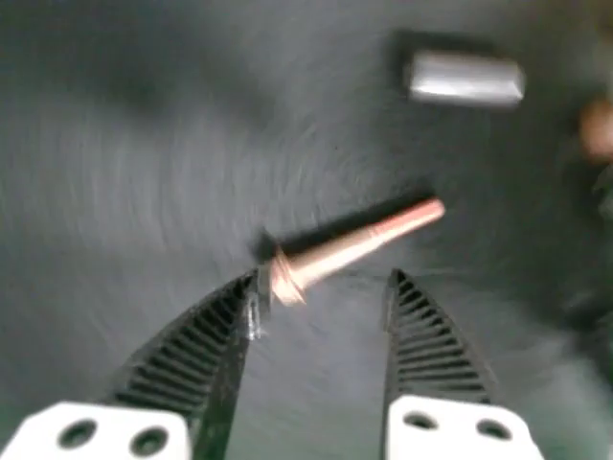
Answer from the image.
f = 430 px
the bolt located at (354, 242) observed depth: 17.4 cm.
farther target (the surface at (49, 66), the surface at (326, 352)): The surface at (326, 352).
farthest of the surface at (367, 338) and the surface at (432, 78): The surface at (367, 338).
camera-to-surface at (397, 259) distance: 18.4 cm.
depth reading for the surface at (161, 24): 14.7 cm.
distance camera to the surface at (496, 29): 14.7 cm.
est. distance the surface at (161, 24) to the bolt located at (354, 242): 10.5 cm.
